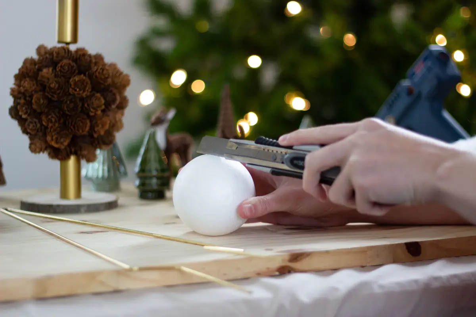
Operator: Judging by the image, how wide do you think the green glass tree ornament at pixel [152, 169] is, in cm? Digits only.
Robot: 4.1
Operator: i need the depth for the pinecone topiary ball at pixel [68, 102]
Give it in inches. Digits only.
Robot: 30.4
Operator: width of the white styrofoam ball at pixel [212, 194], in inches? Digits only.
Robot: 2.8
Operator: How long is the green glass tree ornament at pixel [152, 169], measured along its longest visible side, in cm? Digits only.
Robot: 8.6
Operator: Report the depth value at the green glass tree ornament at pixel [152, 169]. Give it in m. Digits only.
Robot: 0.870
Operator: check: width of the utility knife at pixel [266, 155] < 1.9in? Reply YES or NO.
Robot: YES
